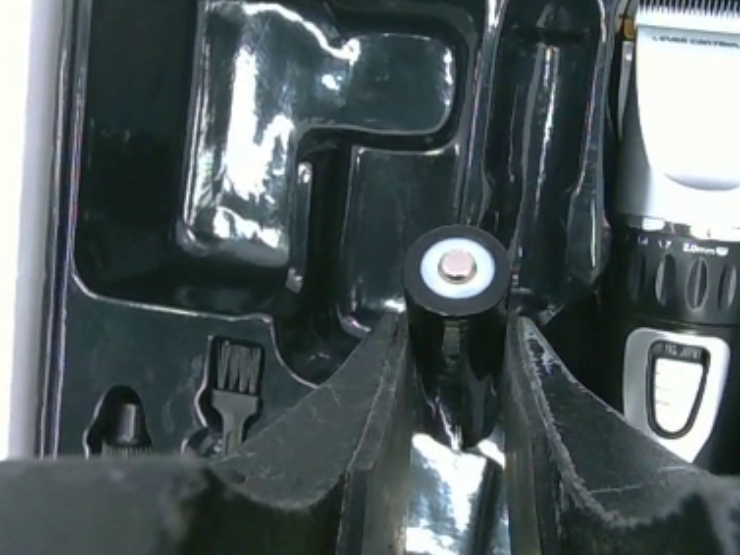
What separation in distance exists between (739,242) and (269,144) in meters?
0.14

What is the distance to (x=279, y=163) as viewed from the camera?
0.24 metres

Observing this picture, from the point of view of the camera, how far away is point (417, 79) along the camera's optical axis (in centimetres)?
22.2

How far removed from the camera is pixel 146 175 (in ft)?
0.77

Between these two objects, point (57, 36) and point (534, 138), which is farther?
point (57, 36)

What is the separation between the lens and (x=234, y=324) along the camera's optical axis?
0.668 ft

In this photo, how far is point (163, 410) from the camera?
0.21 metres

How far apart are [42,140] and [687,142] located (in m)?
0.16

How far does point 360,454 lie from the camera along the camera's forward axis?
0.08m

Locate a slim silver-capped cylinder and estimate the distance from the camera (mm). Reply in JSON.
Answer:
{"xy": [462, 269], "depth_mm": 127}

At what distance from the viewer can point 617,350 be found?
182mm

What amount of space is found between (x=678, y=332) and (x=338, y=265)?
98 millimetres

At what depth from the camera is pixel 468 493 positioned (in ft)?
0.66

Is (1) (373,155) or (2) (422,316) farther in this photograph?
(1) (373,155)

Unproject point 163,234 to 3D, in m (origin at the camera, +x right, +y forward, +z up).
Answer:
(-0.062, 0.245, 0.013)

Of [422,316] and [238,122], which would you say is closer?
[422,316]

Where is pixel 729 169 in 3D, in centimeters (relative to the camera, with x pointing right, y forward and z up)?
(8.3, 17.0, 2.5)

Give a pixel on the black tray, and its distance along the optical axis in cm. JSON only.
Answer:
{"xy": [140, 148], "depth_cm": 23.0}

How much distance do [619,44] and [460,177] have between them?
0.192 ft
